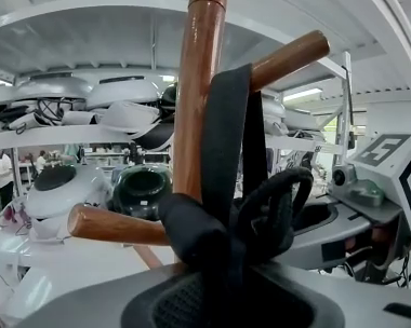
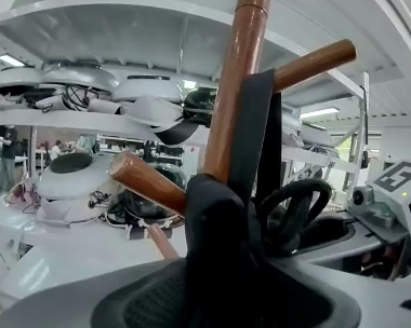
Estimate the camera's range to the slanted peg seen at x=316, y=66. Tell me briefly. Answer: Close to 96 mm.
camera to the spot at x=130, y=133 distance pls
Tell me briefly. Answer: Looks like 467 mm.
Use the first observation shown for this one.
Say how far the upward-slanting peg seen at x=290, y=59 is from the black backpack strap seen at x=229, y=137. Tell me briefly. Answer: Around 60 mm.
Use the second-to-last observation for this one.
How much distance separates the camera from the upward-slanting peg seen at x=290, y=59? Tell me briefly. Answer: Roughly 79 mm from the viewpoint.
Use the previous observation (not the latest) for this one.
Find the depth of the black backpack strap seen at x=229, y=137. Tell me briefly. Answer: 104 mm.
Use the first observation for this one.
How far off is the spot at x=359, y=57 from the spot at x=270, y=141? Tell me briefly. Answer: approx 2418 mm
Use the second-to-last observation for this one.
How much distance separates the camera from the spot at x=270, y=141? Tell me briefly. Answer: The spot at x=270, y=141 sits about 574 mm away.
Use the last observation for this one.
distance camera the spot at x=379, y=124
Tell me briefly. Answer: I'd say 2491 mm.
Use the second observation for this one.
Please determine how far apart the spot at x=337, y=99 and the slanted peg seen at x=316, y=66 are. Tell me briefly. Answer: About 1120 mm apart.
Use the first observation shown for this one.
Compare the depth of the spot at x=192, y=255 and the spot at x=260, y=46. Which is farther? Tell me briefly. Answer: The spot at x=260, y=46 is further away.
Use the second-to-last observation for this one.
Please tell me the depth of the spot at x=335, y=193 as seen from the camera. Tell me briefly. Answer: It's roughly 151 mm from the lens.
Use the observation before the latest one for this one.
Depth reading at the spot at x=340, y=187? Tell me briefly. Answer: Maybe 146 mm.
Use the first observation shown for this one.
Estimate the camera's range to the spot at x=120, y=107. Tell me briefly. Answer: About 388 mm from the camera.
